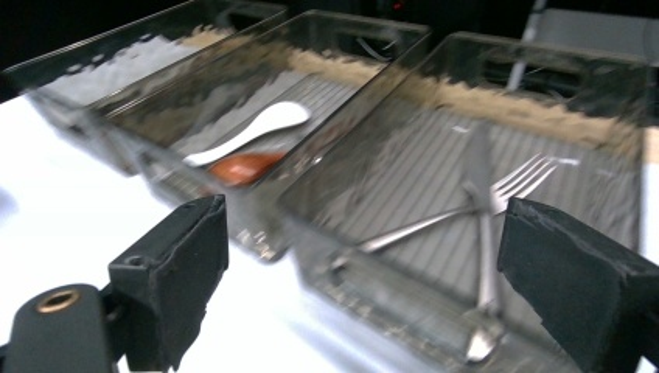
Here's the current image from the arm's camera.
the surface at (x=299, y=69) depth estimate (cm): 42
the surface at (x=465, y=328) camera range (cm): 14
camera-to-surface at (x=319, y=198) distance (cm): 24
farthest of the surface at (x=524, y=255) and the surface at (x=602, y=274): surface at (x=524, y=255)
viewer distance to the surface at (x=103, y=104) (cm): 27
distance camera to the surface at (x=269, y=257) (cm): 23
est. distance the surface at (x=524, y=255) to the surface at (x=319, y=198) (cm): 16
